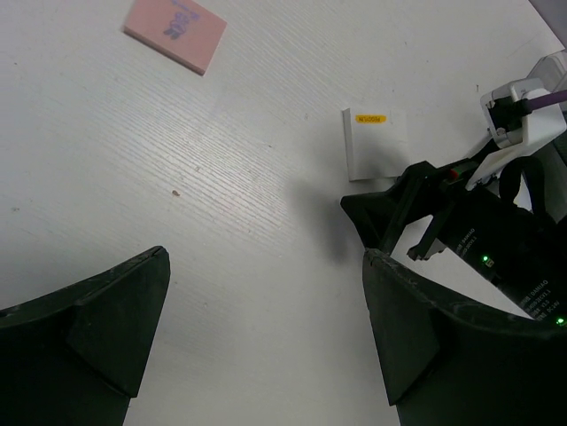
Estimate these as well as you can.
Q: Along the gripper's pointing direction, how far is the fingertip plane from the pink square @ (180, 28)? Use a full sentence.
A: In the pointing direction, the distance still to close between the jaws and the pink square @ (180, 28) is 23.7 cm.
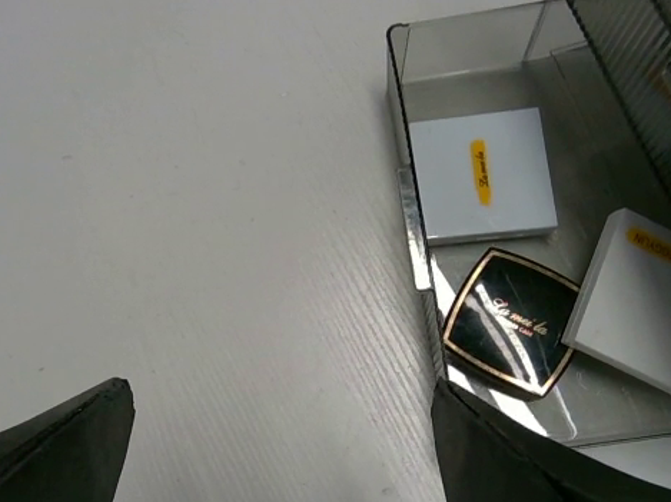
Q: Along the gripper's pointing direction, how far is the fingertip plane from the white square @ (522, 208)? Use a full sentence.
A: In the pointing direction, the distance still to close between the jaws and the white square @ (522, 208) is 17.1 cm.
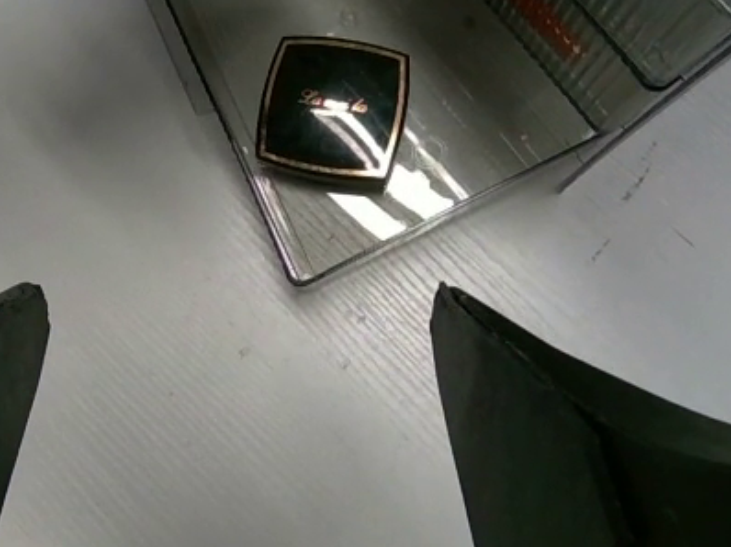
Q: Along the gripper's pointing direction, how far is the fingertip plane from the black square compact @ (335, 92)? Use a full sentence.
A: In the pointing direction, the distance still to close between the jaws and the black square compact @ (335, 92) is 17.6 cm.
